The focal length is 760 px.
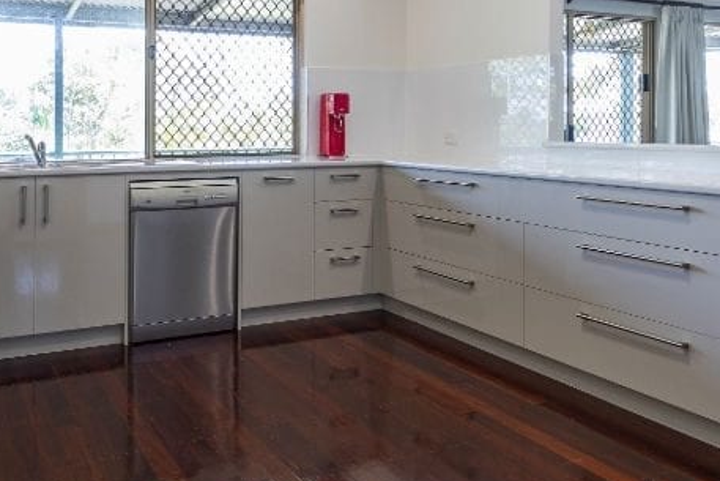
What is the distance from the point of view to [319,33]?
175 inches

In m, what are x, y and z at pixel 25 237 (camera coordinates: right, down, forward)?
(-1.50, -0.02, 3.30)

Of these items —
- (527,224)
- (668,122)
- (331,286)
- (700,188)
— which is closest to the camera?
(700,188)

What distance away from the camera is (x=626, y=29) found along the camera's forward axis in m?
5.29

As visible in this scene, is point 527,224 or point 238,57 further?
point 238,57

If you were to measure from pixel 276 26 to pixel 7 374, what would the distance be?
2413 millimetres

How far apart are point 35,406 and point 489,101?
270 centimetres

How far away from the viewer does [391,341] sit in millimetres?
3818

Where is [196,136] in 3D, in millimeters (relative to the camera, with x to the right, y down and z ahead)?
(-941, -600, 4209)

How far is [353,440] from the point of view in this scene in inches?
104

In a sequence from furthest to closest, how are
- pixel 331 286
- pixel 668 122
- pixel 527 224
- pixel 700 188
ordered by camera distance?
1. pixel 668 122
2. pixel 331 286
3. pixel 527 224
4. pixel 700 188

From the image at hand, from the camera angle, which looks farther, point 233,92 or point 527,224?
point 233,92

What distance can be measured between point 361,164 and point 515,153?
32.0 inches

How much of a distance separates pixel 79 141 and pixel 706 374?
3024mm

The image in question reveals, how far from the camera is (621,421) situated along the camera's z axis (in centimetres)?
289

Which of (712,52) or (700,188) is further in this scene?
(712,52)

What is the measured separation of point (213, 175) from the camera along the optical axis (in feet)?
12.2

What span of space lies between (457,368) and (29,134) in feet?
7.81

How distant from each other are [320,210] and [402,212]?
0.44 metres

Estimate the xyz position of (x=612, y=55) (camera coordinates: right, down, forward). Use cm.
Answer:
(171, -129, 524)

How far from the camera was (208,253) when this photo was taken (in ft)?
12.3

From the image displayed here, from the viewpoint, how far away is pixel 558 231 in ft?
10.2

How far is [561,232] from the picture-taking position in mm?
3099
